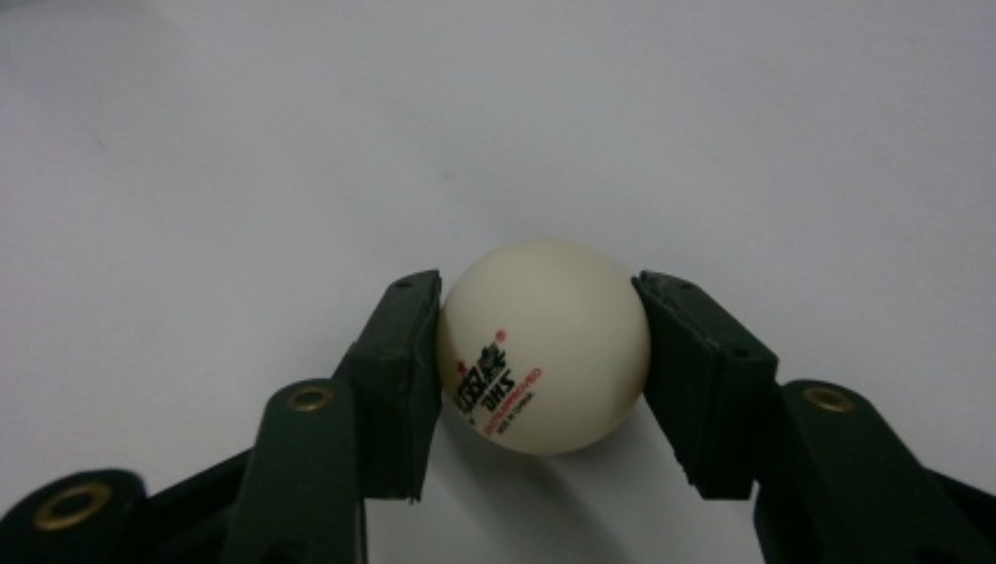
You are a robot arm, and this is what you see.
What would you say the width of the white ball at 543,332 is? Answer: about 3.4 centimeters
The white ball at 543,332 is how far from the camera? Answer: about 7.5 centimeters
